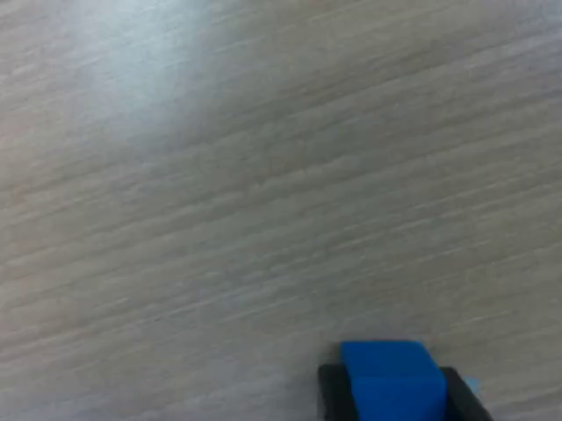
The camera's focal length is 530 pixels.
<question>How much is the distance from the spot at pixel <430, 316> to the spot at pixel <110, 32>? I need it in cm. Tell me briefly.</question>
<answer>About 13 cm, straight-line.</answer>
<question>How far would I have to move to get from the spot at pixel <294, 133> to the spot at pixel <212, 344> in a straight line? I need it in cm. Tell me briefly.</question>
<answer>About 7 cm.</answer>
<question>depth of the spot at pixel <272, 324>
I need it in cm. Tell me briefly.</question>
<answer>The spot at pixel <272, 324> sits about 17 cm away.</answer>
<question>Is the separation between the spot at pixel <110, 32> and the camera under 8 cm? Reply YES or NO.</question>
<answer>NO</answer>
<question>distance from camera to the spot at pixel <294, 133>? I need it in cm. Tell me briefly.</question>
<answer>About 16 cm from the camera.</answer>
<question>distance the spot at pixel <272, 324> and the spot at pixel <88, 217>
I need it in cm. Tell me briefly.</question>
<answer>Best guess: 7 cm.</answer>
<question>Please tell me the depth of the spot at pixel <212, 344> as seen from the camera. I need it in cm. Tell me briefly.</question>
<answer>That's 17 cm.</answer>
